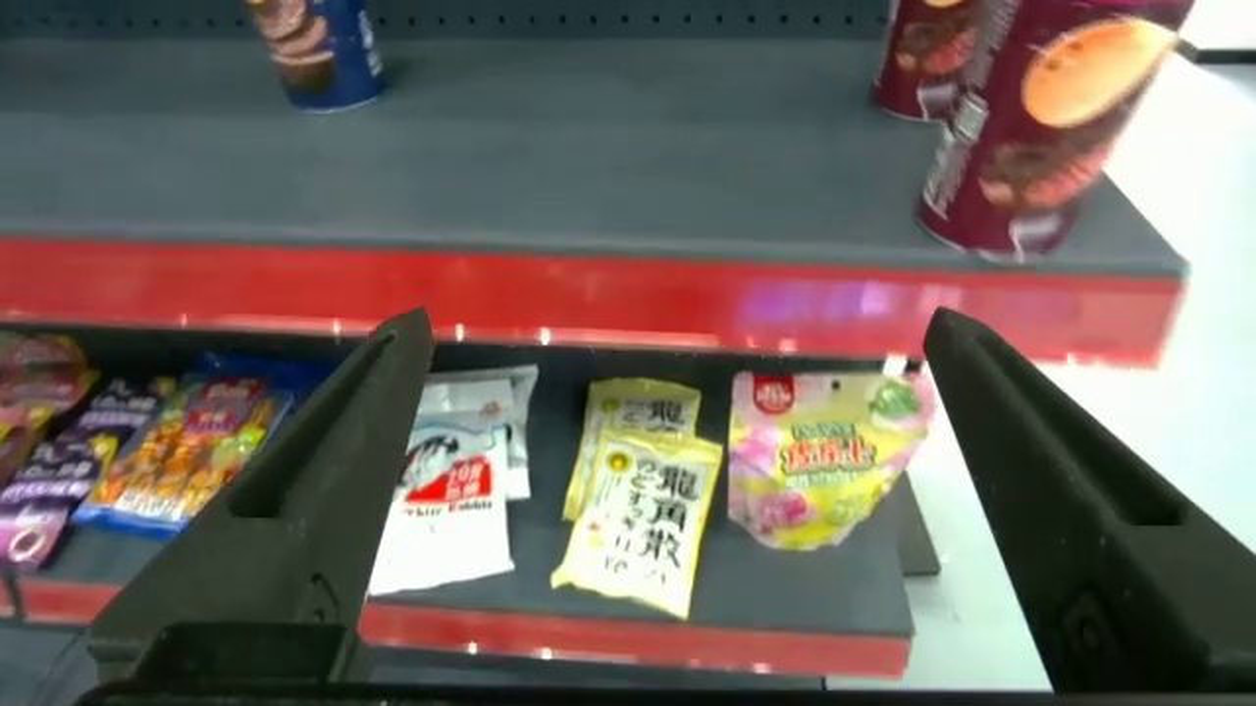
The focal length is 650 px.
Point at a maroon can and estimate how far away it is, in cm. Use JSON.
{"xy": [1070, 55], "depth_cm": 23.1}
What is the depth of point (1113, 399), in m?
1.43
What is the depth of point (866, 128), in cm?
38.6
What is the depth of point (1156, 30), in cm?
22.4
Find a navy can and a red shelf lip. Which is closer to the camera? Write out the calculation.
Navy can: pixel (316, 30), depth ≈ 39.0 cm
Red shelf lip: pixel (756, 306), depth ≈ 29.8 cm
Comparison: 29.8 < 39.0
Closer: red shelf lip
